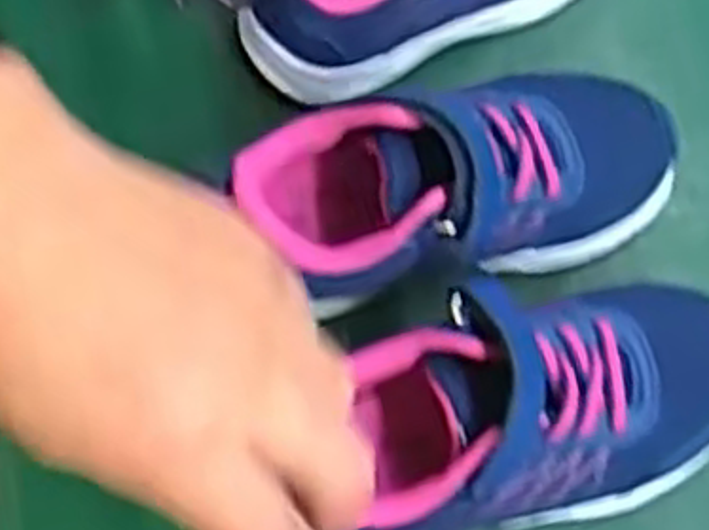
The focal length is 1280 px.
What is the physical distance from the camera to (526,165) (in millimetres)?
437

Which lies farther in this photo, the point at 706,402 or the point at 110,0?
the point at 110,0

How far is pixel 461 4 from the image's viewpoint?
0.488 meters

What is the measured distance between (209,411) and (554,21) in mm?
288

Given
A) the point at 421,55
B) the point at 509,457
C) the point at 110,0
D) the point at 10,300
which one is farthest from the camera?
the point at 110,0

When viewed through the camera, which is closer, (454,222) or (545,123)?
(454,222)

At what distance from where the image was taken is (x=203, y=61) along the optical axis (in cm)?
52.5

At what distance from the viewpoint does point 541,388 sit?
402mm

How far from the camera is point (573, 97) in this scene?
0.470 meters

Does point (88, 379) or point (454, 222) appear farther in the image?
point (454, 222)

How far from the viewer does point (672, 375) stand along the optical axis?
0.430m

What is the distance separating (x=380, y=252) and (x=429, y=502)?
83mm

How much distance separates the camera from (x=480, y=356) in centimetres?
40.7

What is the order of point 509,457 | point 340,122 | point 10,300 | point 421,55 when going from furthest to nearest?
point 421,55
point 340,122
point 509,457
point 10,300

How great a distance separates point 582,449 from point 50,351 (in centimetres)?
20.4

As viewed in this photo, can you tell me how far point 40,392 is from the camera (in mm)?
285

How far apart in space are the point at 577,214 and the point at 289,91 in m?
0.122

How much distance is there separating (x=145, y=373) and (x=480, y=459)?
0.490 feet

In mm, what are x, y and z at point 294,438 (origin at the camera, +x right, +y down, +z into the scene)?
(-14, 40, 297)

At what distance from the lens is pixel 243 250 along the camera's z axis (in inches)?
11.82

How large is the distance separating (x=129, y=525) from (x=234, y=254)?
0.566 feet

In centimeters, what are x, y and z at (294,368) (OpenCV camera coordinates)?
(-1.4, 2.4, 29.6)

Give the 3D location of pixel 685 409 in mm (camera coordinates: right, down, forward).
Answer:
(111, 49, 430)
